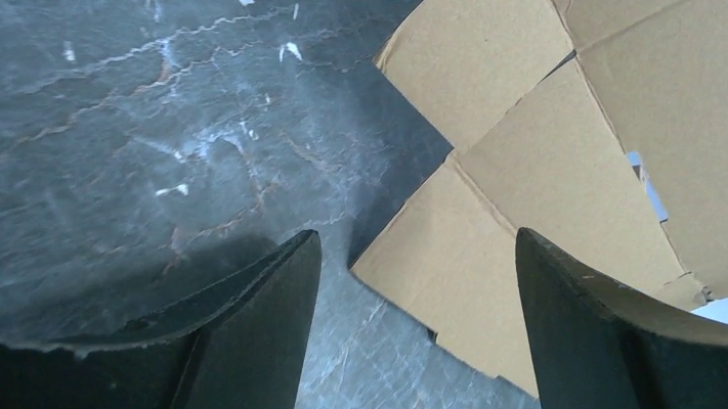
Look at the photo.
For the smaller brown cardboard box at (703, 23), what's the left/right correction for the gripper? right by 103 millimetres
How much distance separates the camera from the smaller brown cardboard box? around 157 millimetres
